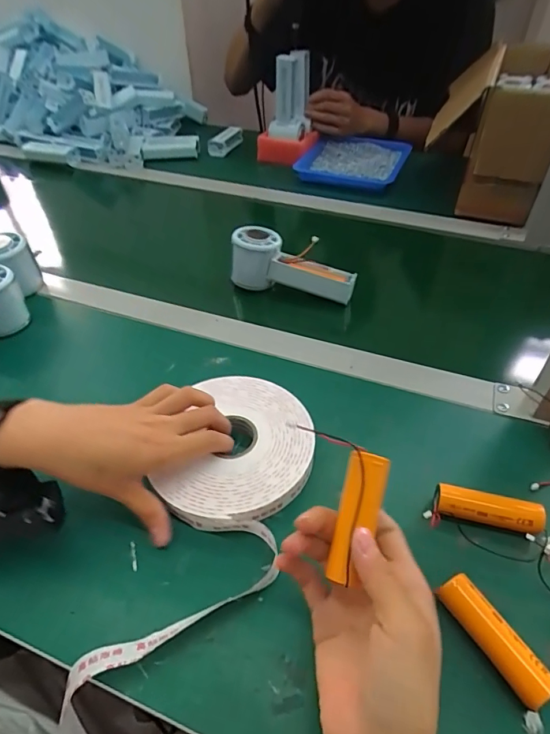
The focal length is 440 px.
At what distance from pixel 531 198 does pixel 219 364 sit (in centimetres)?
50.3

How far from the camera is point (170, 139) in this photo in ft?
2.854

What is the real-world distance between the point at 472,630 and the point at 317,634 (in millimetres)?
97

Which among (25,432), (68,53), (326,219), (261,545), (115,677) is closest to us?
(115,677)

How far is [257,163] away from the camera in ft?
2.725

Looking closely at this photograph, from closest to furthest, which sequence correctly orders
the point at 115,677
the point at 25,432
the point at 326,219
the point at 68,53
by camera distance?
the point at 115,677 → the point at 25,432 → the point at 326,219 → the point at 68,53

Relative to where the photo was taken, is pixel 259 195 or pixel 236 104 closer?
pixel 259 195

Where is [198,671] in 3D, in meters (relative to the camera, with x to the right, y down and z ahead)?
(-0.046, 0.183, 0.262)

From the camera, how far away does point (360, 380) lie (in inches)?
16.98

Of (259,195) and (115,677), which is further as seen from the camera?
(259,195)

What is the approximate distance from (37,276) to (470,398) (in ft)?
1.678

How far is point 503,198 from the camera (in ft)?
2.101

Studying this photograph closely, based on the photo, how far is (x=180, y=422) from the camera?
0.326 meters

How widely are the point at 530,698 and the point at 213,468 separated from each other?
0.235 m

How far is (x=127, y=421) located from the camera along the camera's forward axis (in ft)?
1.020

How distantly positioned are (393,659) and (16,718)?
30.5cm

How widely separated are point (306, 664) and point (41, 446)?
0.210m

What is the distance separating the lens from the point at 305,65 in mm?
791

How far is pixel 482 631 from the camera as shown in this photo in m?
0.259

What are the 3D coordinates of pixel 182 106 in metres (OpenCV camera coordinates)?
(-0.196, -0.553, 0.956)

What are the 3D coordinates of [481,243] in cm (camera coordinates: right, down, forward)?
(29.8, -17.7, 64.2)

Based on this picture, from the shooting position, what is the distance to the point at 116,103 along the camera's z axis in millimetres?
906

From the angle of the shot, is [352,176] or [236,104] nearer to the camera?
[352,176]
